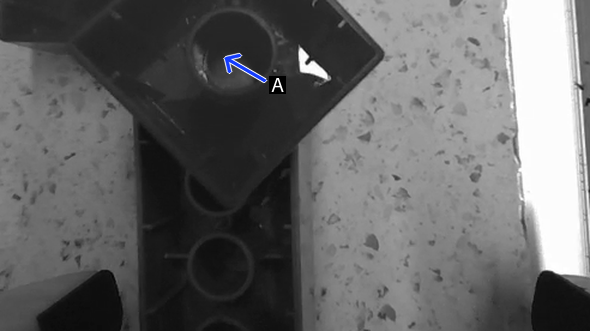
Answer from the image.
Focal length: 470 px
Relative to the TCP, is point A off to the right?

No

